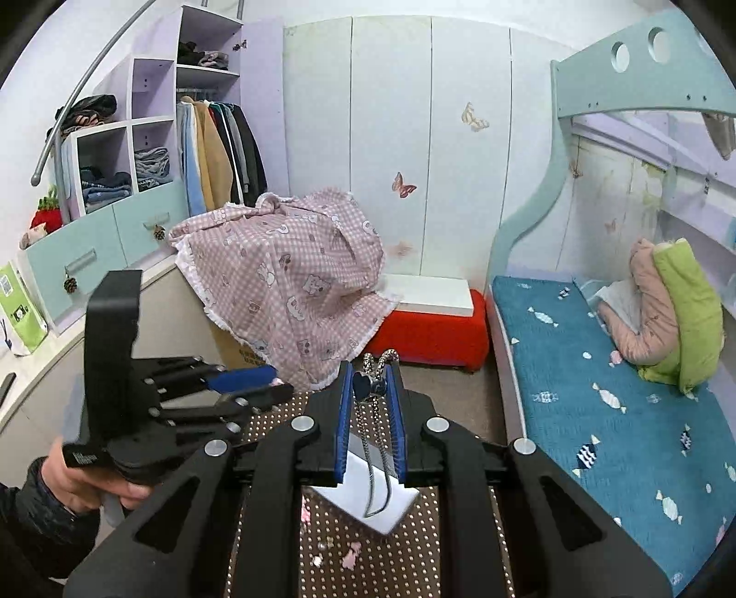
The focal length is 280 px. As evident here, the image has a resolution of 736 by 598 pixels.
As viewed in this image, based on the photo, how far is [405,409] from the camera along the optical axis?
8.5 cm

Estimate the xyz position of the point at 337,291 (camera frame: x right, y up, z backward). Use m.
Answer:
(-0.119, 0.035, -1.142)

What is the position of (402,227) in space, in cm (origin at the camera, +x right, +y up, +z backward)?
(18.3, 38.0, -145.8)

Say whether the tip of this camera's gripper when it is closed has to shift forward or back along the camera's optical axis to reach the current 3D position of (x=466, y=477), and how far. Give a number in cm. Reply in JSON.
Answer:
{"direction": "back", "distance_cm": 7.4}

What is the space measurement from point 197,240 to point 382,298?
2.825ft

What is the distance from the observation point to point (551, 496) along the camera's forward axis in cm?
4.8

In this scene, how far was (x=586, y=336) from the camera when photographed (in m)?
0.961

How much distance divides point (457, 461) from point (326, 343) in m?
1.033

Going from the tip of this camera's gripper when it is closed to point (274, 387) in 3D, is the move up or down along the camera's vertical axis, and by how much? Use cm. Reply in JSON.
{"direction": "down", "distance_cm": 2.8}

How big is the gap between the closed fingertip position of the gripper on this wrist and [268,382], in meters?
0.128

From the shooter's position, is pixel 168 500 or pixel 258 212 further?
pixel 258 212

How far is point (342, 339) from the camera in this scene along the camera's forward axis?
121.8cm

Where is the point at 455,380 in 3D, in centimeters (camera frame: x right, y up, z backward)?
(45.3, -41.6, -138.4)

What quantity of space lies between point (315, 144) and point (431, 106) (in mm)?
619

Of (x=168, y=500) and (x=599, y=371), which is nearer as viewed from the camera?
(x=168, y=500)

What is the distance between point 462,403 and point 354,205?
1057mm

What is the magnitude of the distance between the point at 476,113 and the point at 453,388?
1.365m

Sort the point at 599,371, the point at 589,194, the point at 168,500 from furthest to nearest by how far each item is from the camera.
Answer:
the point at 589,194 → the point at 599,371 → the point at 168,500

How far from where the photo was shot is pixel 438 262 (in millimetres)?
1511

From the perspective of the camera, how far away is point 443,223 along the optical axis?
4.580 ft

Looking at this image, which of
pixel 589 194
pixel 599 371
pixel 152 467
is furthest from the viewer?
pixel 589 194

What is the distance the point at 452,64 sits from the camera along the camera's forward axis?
3.151ft

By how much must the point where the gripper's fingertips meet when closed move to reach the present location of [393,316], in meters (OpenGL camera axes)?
(0.120, -0.040, -1.191)

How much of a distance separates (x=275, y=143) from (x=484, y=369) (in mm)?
1650

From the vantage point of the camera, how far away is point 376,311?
132.2 cm

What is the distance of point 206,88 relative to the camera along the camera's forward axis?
1041mm

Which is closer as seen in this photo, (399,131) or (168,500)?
(168,500)
